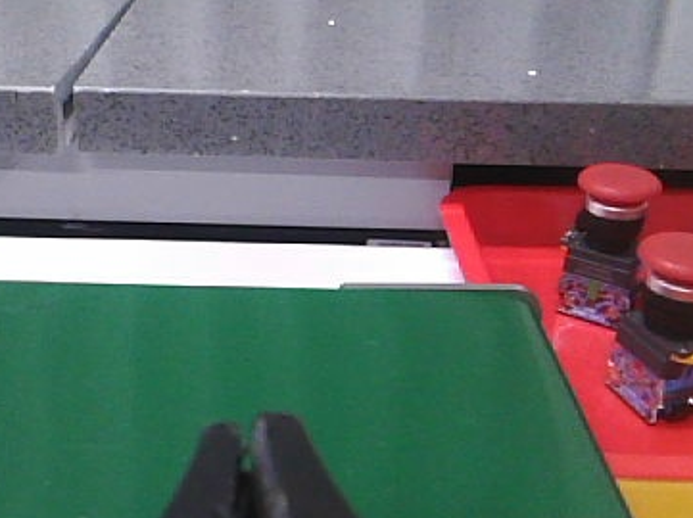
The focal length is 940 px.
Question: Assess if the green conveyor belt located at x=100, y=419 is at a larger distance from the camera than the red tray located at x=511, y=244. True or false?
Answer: false

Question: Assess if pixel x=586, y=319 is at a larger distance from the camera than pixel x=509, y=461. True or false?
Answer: true

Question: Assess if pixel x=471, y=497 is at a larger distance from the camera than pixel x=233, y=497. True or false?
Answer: true

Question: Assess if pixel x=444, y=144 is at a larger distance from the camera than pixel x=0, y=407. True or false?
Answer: true

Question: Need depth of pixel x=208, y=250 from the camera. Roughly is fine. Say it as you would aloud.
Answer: five hundred fifty millimetres

